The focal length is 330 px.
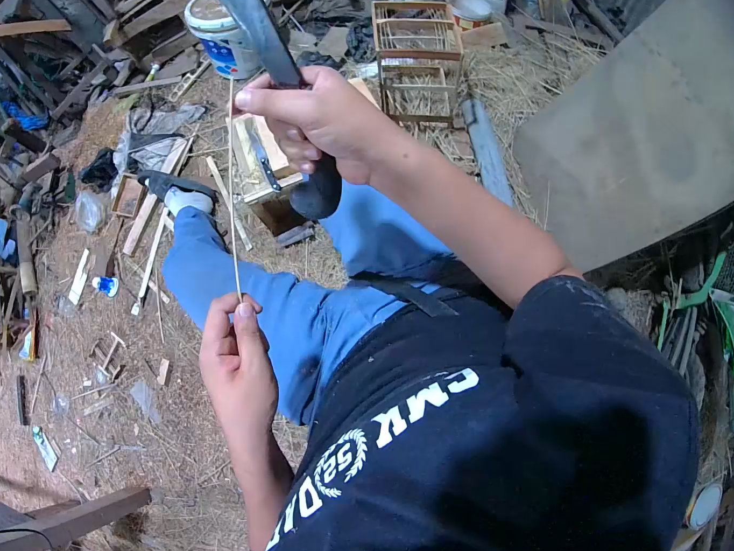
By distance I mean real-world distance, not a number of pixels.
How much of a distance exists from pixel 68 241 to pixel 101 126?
54.0 centimetres

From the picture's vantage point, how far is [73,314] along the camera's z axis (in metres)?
0.914

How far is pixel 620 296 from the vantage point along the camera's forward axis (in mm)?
892

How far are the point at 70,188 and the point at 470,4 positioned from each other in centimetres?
177.7

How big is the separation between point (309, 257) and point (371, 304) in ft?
1.632

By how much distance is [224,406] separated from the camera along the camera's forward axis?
0.246m

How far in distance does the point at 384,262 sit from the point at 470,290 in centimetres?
12.7

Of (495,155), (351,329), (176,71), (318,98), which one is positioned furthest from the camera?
(176,71)

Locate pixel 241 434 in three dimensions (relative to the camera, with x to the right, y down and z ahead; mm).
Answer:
(-105, 141, 250)

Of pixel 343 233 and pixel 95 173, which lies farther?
pixel 95 173

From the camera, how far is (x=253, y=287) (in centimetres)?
53.4

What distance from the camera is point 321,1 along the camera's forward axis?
1.078 m

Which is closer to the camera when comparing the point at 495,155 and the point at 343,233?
the point at 343,233

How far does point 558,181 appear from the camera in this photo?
2.641 ft

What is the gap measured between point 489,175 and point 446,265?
578 millimetres

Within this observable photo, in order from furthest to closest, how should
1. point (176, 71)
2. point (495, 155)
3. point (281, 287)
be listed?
point (176, 71)
point (495, 155)
point (281, 287)

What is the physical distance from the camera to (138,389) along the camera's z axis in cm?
83.5

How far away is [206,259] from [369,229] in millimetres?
334

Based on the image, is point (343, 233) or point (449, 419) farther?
point (343, 233)

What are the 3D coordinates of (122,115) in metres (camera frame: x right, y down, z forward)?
(-1.040, -0.716, 1.024)

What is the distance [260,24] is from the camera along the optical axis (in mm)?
192

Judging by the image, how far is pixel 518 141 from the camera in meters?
0.908

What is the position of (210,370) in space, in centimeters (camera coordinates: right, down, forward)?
(-13.0, 8.2, 25.0)
